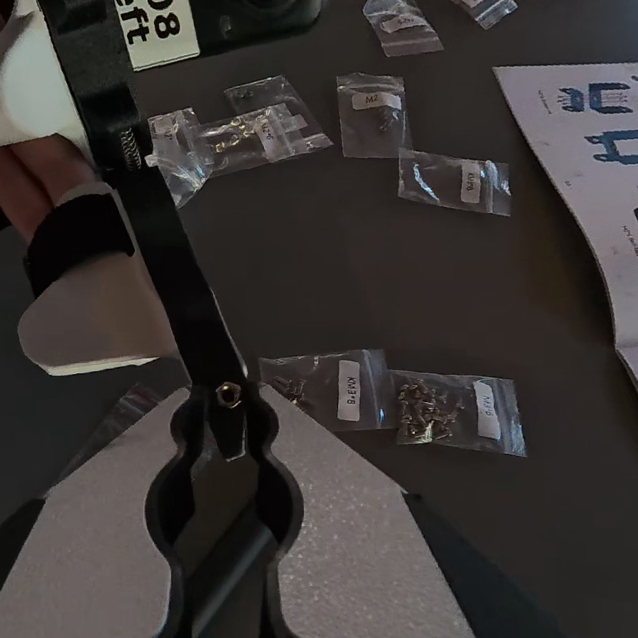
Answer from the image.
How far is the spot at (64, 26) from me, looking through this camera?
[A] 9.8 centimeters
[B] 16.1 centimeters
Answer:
[B]
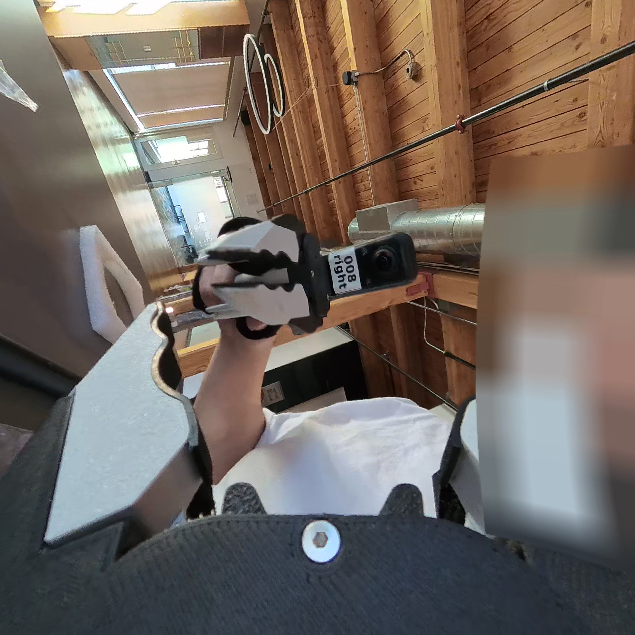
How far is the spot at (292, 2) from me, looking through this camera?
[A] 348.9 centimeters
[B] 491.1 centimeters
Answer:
[B]
